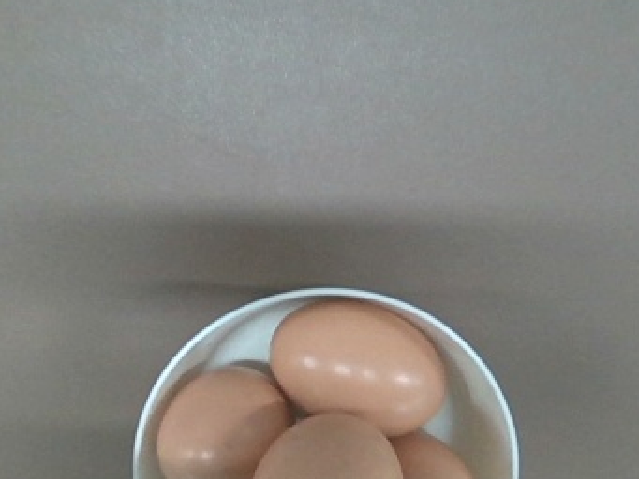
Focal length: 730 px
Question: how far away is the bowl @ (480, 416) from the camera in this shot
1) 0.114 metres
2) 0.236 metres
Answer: 2)

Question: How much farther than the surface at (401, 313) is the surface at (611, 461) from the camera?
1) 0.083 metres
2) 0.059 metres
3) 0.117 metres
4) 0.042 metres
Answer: 4)

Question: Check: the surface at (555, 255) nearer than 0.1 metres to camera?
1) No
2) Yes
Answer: 1)

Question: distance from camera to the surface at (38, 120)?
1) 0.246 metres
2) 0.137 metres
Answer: 1)

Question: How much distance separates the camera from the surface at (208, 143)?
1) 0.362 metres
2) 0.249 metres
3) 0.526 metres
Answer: 2)

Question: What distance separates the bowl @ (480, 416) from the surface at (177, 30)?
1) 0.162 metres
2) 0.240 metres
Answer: 1)

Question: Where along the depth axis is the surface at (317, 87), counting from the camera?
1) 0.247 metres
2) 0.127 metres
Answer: 1)

